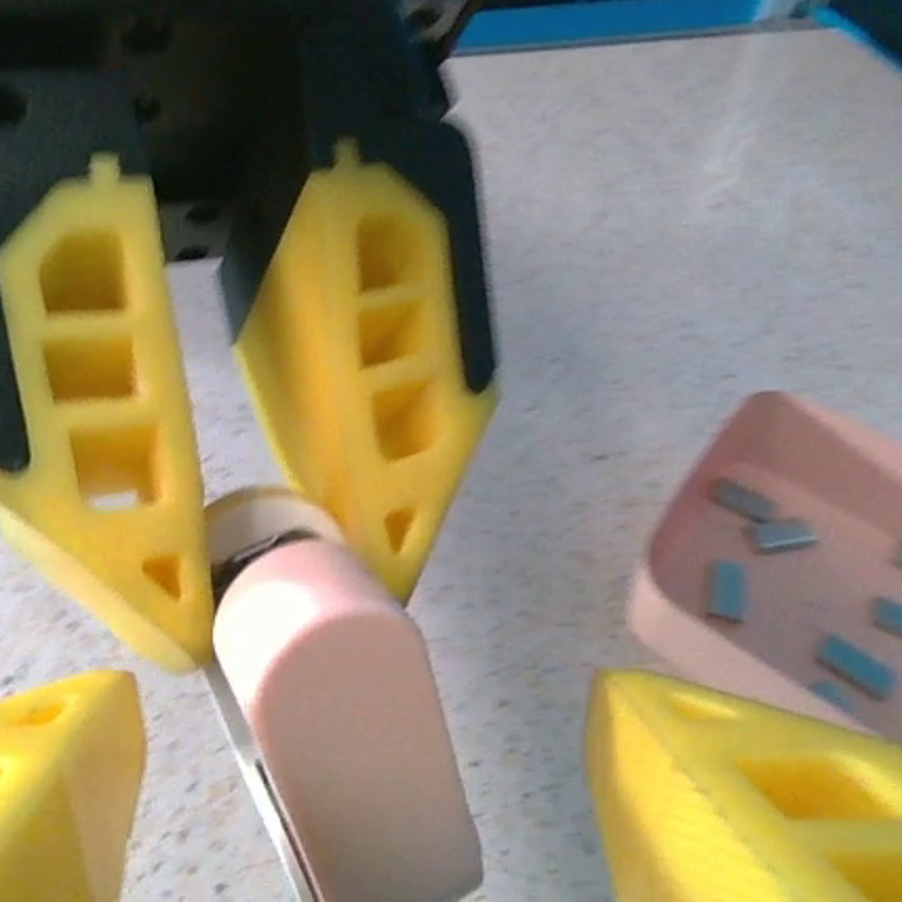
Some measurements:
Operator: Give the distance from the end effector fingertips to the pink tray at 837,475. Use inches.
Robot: 13.4 in
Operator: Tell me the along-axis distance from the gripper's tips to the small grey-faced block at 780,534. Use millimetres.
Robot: 224 mm
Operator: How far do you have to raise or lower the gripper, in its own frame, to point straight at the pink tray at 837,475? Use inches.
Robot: down by 4.5 in
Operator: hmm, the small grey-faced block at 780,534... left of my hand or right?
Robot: right
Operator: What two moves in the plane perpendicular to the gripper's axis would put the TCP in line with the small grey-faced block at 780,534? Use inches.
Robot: right by 7.2 in, down by 5.3 in
